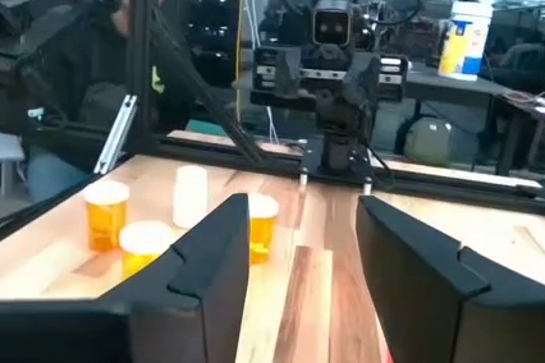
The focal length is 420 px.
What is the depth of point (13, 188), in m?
1.342
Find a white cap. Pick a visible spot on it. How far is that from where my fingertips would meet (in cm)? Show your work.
Where the fingertips would meet: pixel (310, 210), depth ≈ 10.9 cm
White cap: pixel (106, 191), depth ≈ 45.0 cm
Forward = object depth - fingertip depth = 45.0 - 10.9 = 34.1 cm
Right of the fingertips ≈ -18.7 cm
Down from the fingertips ≈ 3.7 cm
Total distance = √(forward² + right² + down²) = √(34.1² + (-18.7)² + 3.7²) = 39.1 cm
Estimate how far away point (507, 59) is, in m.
3.345
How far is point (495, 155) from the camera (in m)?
2.822
